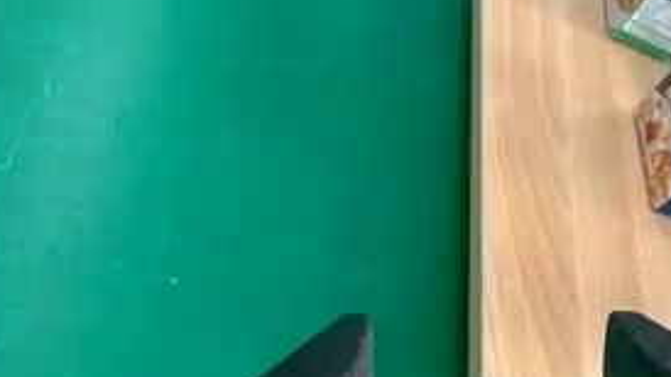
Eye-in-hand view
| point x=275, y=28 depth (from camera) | 0.435 m |
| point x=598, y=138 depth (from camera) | 0.395 m |
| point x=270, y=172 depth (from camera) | 0.374 m |
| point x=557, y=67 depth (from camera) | 0.420 m |
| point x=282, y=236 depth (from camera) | 0.355 m |
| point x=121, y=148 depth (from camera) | 0.358 m |
